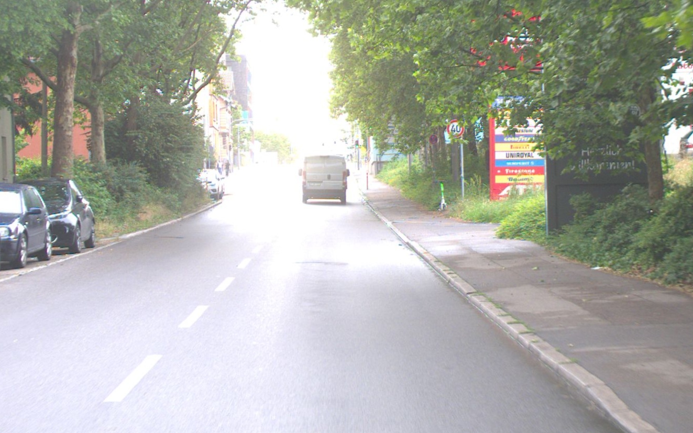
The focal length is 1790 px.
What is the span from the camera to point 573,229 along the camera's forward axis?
37055 mm

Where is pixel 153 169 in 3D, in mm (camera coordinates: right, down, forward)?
(-5495, -1321, 51190)

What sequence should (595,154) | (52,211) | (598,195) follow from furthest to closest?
(595,154) > (598,195) > (52,211)

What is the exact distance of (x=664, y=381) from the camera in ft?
41.6

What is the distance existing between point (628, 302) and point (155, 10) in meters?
35.7

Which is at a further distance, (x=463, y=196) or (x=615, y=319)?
(x=463, y=196)

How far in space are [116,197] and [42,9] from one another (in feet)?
24.2

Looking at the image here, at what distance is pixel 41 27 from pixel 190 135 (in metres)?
22.5

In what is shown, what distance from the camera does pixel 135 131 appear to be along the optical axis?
61.7m

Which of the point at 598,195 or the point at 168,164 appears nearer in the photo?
the point at 598,195

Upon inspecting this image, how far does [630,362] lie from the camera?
13953 millimetres

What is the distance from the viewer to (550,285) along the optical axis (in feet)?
77.1

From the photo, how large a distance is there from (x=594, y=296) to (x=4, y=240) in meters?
10.2

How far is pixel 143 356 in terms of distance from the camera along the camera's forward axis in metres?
15.3

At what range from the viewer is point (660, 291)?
21352 mm

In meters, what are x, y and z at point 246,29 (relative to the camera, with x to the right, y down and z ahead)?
(-4.29, -8.02, 77.37)

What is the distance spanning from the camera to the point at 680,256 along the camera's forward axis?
78.6 feet

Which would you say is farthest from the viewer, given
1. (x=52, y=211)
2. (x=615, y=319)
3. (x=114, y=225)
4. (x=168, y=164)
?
(x=168, y=164)

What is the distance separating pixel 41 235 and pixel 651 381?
19.6 meters

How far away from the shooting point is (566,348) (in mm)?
15438

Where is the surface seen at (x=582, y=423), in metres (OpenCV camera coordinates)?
(1.49, 1.30, 11.34)

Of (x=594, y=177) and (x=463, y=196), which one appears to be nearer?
(x=594, y=177)

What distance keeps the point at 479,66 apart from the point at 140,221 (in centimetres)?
1517
